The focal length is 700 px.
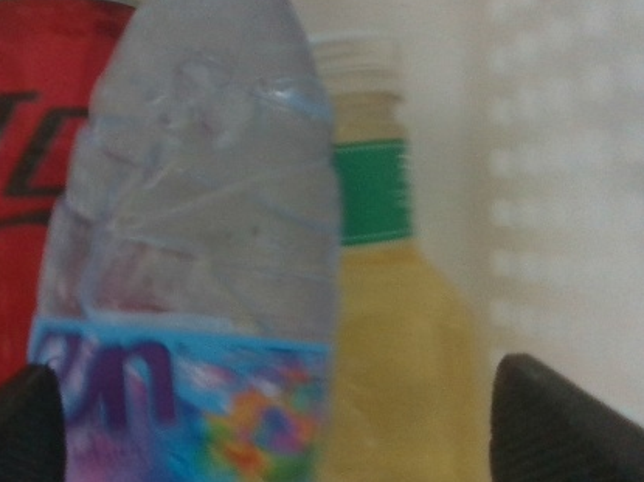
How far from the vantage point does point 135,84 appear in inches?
7.20

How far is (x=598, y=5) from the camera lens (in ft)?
0.593

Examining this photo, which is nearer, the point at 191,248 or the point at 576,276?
the point at 191,248

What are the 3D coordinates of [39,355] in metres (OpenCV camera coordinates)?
(-0.068, 0.028, 0.166)

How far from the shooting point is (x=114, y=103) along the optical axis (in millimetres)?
182

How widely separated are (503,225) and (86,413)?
0.471 feet

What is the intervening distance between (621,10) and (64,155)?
0.486 feet

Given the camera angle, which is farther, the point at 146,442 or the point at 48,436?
the point at 146,442

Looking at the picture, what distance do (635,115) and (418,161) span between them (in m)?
0.086

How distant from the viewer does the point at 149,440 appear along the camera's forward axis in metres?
0.162

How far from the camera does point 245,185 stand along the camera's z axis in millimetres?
179

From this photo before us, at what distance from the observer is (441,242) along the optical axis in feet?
0.822

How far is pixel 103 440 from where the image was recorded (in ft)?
0.532

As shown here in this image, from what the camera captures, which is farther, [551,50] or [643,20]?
[551,50]

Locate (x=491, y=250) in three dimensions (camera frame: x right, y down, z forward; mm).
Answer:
(56, 3, 242)

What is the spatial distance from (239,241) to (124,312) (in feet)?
0.109

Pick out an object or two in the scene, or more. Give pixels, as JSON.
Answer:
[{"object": "can", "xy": [31, 157]}]

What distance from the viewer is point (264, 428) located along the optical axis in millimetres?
166
